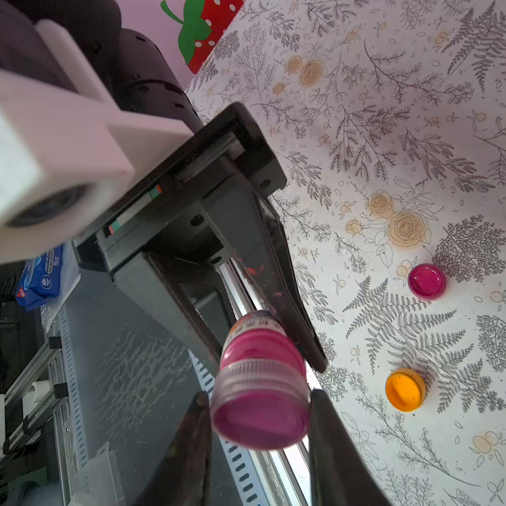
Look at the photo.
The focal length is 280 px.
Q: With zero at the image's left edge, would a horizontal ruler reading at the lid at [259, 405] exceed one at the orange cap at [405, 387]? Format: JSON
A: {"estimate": "no"}
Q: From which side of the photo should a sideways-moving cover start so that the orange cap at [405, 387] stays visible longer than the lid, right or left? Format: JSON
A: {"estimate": "left"}
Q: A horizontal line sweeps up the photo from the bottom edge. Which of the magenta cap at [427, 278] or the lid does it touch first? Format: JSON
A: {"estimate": "the lid"}
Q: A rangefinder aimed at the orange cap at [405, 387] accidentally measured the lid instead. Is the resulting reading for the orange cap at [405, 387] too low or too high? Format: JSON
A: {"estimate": "too low"}
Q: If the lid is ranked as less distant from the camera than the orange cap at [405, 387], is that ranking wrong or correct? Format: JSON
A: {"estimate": "correct"}
